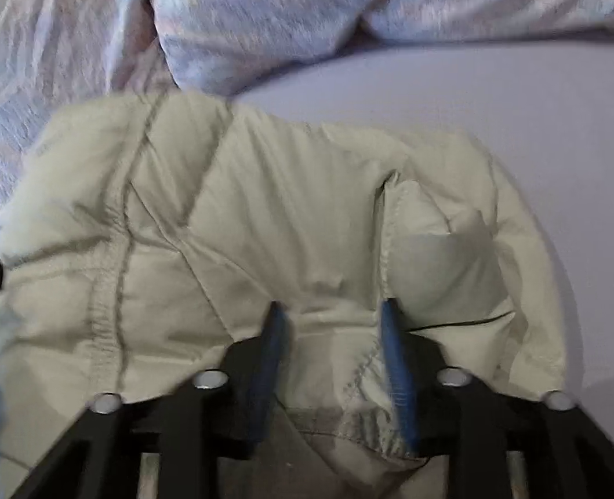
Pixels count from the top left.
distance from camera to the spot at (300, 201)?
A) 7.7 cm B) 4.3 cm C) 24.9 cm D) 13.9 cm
D)
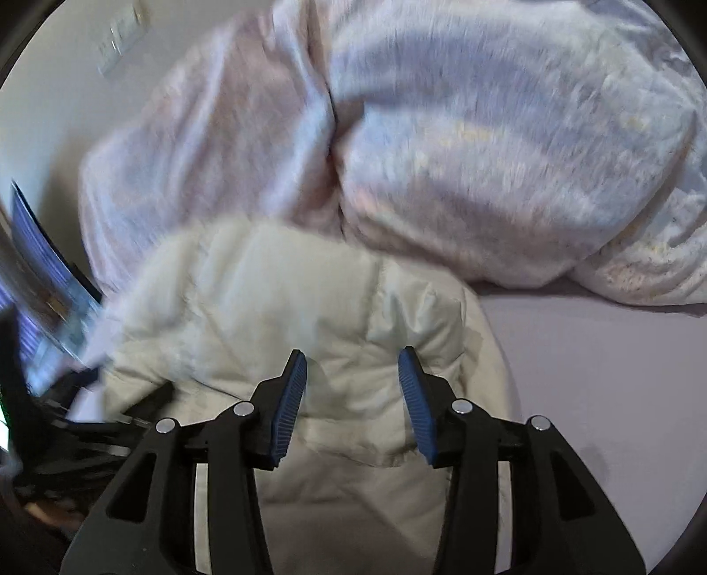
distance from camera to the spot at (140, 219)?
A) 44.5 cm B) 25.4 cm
B)
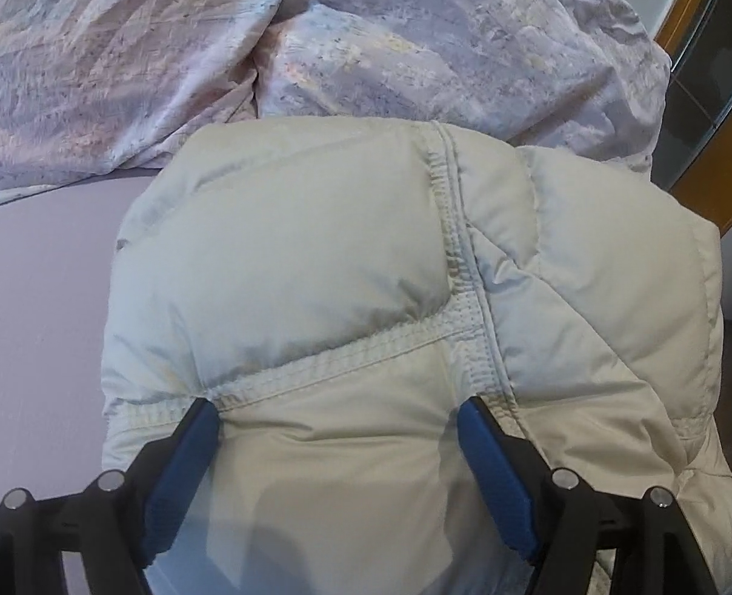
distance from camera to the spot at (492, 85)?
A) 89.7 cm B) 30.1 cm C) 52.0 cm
B)
